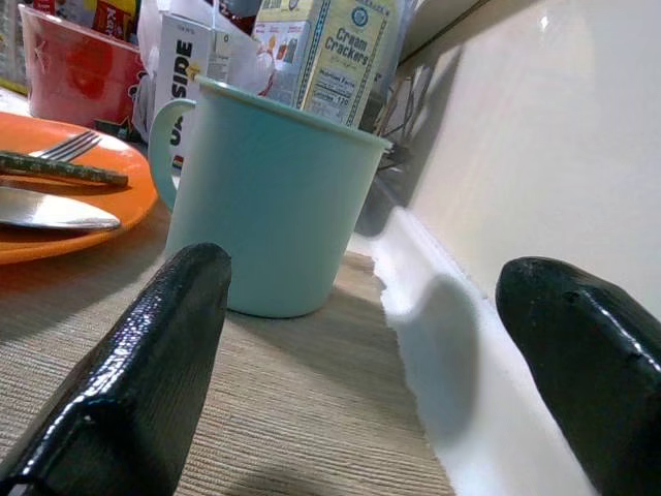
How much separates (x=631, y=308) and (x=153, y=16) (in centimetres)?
37.3

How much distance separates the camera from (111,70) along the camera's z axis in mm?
354

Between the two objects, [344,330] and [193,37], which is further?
[193,37]

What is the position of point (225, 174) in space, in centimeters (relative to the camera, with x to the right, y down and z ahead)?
(-3.8, -2.4, 15.2)

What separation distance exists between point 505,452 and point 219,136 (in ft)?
0.434

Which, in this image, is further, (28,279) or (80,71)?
(80,71)

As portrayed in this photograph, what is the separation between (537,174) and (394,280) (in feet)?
0.310

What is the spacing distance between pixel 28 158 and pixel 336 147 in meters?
0.162

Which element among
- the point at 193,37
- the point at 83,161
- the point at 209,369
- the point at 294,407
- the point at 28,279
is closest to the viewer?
the point at 209,369

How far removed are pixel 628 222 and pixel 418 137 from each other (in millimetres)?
275

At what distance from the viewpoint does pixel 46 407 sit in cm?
5.5

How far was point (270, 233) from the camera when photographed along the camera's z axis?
0.161 m

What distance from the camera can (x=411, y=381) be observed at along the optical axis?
0.146 m

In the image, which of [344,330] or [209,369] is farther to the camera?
[344,330]

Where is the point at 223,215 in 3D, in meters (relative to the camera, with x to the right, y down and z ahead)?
(-0.040, -0.009, 0.157)

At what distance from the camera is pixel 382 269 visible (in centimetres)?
24.7

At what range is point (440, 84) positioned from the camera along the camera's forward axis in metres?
0.357

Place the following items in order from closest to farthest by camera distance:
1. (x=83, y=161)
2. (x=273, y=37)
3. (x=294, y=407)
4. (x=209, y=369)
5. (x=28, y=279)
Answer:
(x=209, y=369)
(x=294, y=407)
(x=28, y=279)
(x=83, y=161)
(x=273, y=37)

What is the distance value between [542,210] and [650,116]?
0.044 metres

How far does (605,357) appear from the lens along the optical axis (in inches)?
2.72

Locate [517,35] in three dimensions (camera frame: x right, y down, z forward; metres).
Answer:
(0.101, -0.109, 0.221)

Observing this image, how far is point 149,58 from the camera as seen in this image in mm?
344

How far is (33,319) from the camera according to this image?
120mm
